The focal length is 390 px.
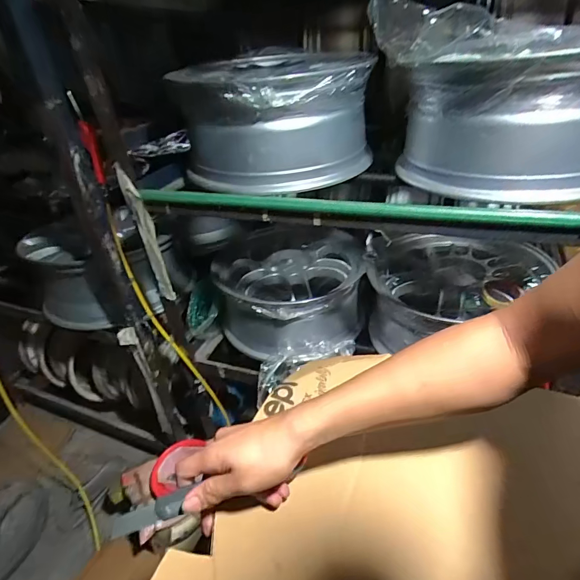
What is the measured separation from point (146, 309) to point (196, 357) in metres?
0.210

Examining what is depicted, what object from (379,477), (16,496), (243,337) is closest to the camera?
(379,477)

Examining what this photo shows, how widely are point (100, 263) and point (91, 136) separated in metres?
0.330

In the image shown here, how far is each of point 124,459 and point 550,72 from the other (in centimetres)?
188.5

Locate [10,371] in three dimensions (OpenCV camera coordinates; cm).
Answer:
(-145.2, 42.4, 200.3)

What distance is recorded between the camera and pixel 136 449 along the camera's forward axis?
5.602 ft

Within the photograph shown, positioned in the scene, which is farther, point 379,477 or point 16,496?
point 16,496

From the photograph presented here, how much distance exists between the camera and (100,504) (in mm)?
1528

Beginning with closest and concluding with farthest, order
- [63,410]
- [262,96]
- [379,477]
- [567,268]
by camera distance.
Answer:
[567,268]
[379,477]
[262,96]
[63,410]

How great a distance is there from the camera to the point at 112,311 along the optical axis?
1170mm

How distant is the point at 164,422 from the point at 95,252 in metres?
0.672

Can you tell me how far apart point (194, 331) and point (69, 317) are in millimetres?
437

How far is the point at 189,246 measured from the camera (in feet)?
5.476

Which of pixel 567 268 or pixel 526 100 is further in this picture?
pixel 526 100

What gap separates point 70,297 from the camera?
1.243 metres

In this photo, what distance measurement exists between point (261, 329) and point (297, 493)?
706mm

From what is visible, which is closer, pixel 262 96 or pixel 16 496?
pixel 262 96

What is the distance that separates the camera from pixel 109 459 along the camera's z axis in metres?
1.708

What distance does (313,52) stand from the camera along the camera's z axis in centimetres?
108.8

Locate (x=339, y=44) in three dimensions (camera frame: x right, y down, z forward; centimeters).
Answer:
(14.3, -70.1, 110.2)

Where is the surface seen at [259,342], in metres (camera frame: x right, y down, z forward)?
(-0.088, 0.152, 1.118)

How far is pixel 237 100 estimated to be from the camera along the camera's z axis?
725 mm

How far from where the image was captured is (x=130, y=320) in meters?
1.147
